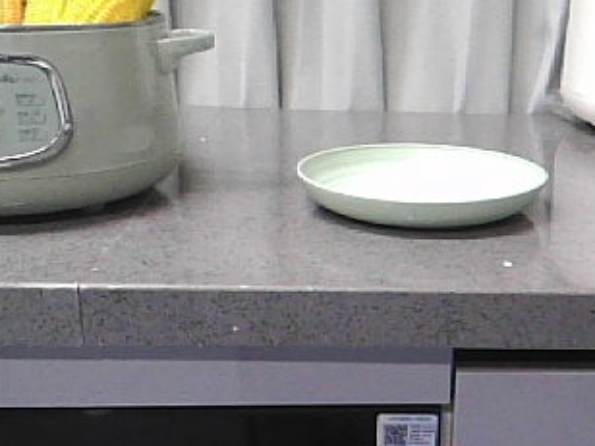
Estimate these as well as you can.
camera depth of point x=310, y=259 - 62.6cm.
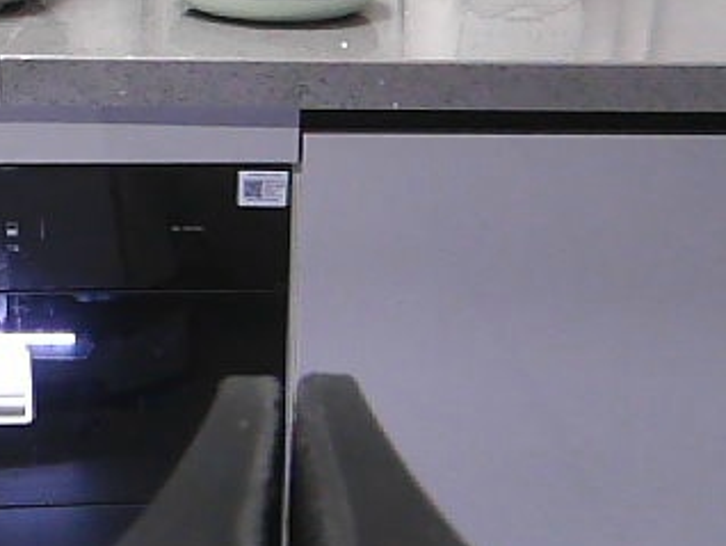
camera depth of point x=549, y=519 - 105.0cm.
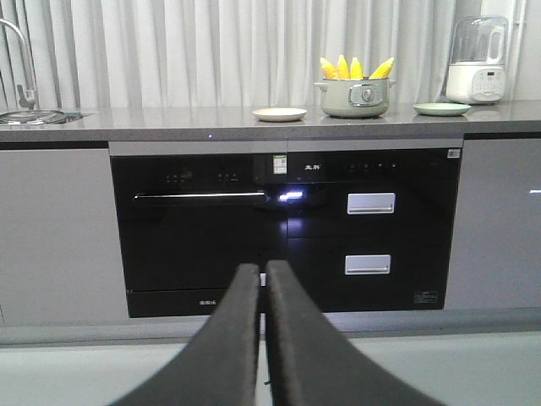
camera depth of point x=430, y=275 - 152.9cm.
